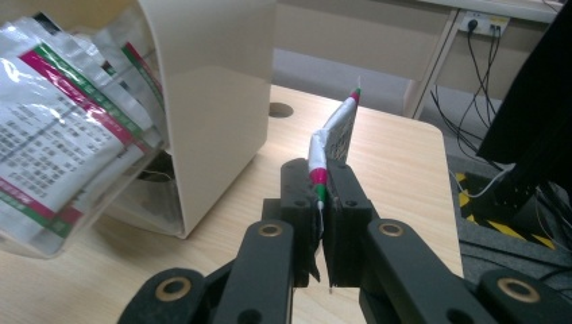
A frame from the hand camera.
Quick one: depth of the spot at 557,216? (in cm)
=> 122.7 cm
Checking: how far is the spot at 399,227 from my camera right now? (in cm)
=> 7.3 cm
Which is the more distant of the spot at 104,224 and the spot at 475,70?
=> The spot at 475,70
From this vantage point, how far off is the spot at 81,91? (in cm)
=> 13.7 cm
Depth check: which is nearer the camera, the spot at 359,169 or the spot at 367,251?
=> The spot at 367,251
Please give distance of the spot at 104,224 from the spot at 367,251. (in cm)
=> 26.1 cm
